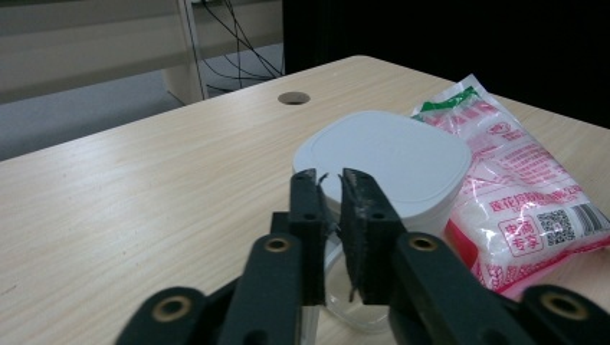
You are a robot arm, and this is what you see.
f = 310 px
Would you say the pink-and-white bag seen at (518, 187) sits under 10cm away from the camera? Answer yes or no.
No.

Would you say the surface at (220, 233) sits under 60cm away from the camera? Answer yes or no.
Yes.

Would you say the surface at (190, 210) sits under 55cm away from the camera? Answer yes or no.
Yes.

Would you say the surface at (131, 58) sits under 330cm away from the camera? Answer yes or no.
Yes.

